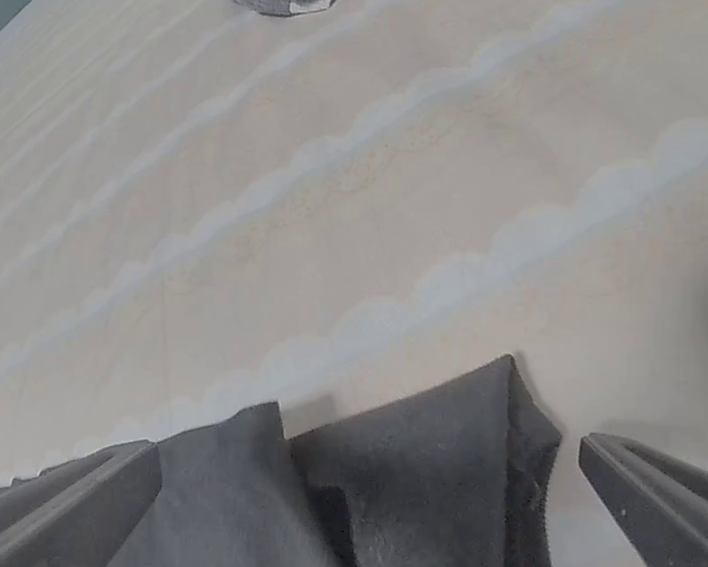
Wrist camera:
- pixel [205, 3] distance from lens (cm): 30.5
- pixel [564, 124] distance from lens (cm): 13.8
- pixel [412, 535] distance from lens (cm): 10.5
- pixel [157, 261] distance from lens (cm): 20.5
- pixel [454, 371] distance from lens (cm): 12.8
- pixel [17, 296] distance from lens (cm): 26.3
